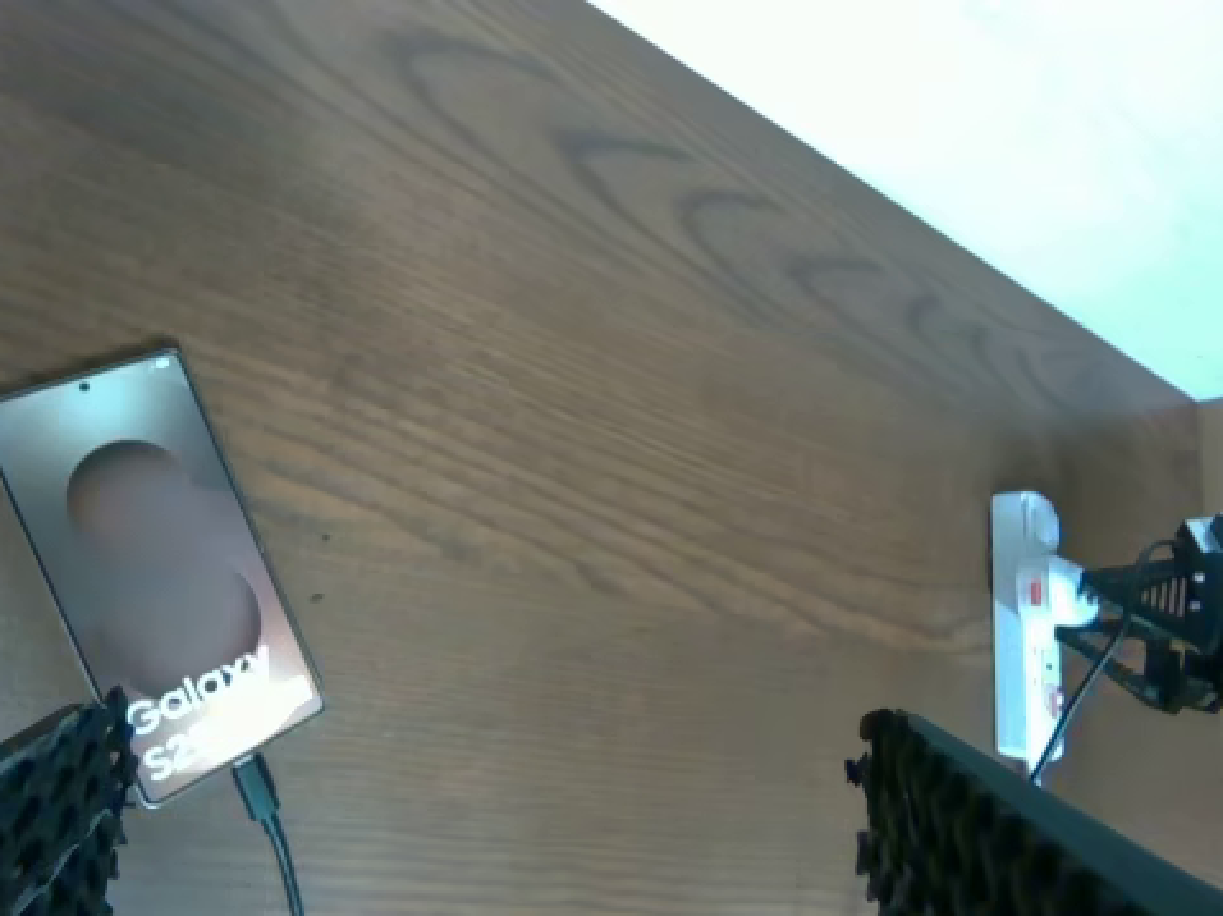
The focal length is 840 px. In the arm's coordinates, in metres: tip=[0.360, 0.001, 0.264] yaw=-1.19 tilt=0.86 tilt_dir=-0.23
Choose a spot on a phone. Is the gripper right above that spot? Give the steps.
Phone: at (113, 472)
Where the gripper would land: (125, 672)
Gap right in the picture ≈ -0.012 m
Gap up in the picture ≈ 0.075 m
Picture right, in the arm's axes = (cos(yaw), sin(yaw)) = (cos(-1.19), sin(-1.19)) = (0.372, -0.928)
Picture up, in the arm's axes = (-sin(yaw), cos(yaw)) = (0.928, 0.372)
Move = gap right * picture right + gap up * picture up = -0.012 * (0.372, -0.928) + 0.075 * (0.928, 0.372) = (0.065, 0.039) m
Goal = tip + move = (0.360, 0.001) + (0.065, 0.039) = (0.425, 0.040) m
Distance to move = sqrt(0.065^2 + 0.039^2) = 0.076 m
Lined up (within 0.02 m)? 0.076 >= 0.02, so no
